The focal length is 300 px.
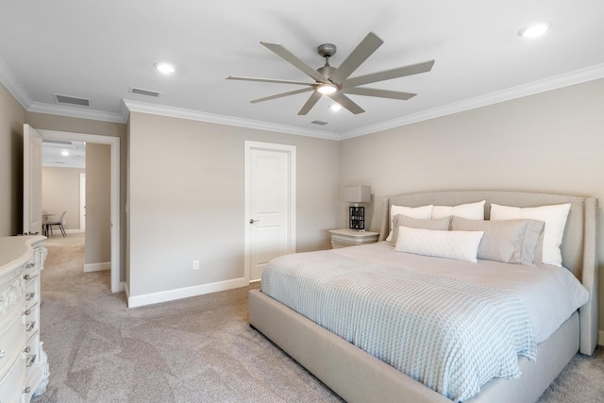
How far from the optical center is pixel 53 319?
3.11m

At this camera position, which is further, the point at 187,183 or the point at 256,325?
the point at 187,183

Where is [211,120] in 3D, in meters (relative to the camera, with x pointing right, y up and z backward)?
(-1.20, 1.08, -3.93)

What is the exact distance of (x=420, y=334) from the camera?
150cm

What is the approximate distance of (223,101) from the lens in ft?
11.1

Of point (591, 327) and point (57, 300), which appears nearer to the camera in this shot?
point (591, 327)

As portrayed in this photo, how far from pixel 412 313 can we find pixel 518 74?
2.43m

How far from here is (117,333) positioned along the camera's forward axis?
2775 mm

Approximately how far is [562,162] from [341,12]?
98.0 inches

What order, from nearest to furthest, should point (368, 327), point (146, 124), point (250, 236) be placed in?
point (368, 327), point (146, 124), point (250, 236)

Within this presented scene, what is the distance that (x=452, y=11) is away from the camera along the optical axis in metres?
1.77

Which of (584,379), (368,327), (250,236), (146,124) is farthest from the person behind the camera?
(250,236)

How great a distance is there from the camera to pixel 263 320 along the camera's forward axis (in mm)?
2639

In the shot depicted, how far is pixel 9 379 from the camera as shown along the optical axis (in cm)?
126

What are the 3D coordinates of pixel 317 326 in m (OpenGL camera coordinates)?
(0.11, -0.88, -2.09)

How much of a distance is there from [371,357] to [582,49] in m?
2.69

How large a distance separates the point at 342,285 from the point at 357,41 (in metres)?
1.70

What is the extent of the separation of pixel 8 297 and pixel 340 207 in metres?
4.38

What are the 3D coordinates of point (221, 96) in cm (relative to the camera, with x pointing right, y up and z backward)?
(-88, 114, -322)

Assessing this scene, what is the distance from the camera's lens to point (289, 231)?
474 centimetres

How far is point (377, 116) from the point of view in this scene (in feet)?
13.0

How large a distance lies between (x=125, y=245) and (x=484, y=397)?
413 centimetres
